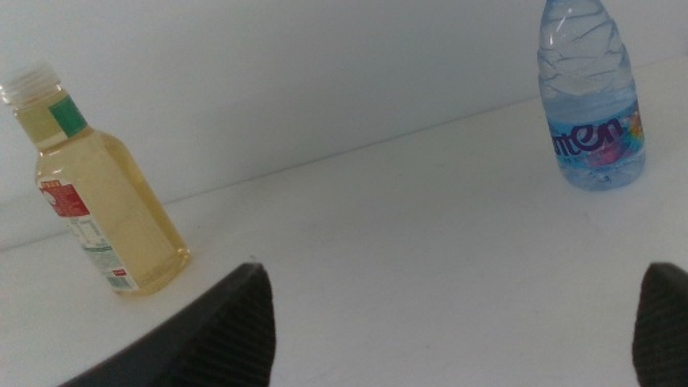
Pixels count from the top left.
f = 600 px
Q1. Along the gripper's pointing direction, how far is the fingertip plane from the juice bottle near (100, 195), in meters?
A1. 0.334

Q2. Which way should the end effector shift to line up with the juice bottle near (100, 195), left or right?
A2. left

